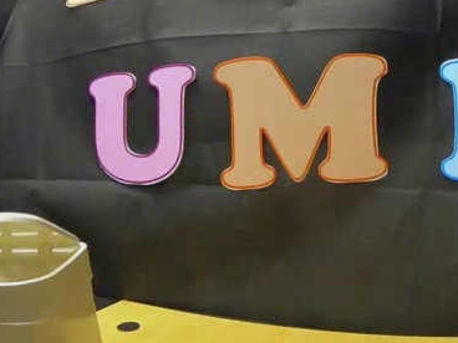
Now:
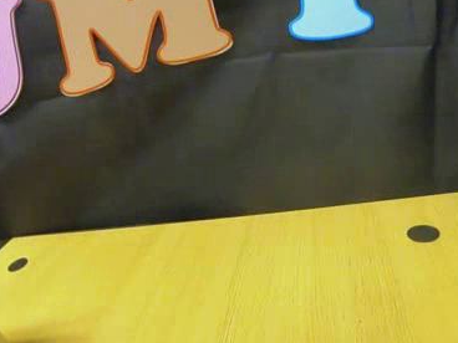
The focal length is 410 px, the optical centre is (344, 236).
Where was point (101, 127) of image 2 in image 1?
[247, 222]
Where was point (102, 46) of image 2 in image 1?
[269, 148]
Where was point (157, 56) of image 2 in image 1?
[318, 171]
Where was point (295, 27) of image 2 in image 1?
[447, 166]
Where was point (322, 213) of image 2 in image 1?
[446, 342]
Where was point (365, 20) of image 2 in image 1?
out of view
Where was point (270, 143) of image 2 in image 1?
[408, 271]
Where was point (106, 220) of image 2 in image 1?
[230, 311]
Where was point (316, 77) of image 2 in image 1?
out of view
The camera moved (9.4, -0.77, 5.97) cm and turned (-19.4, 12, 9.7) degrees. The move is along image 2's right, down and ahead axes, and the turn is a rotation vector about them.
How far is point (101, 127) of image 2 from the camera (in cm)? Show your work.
Match in image 1: (247, 222)
Lens distortion: too large to triangulate
Depth ≈ 70.9 cm
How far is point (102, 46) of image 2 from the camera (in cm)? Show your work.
Match in image 1: (269, 148)
Lens distortion: too large to triangulate
Depth ≈ 61.7 cm
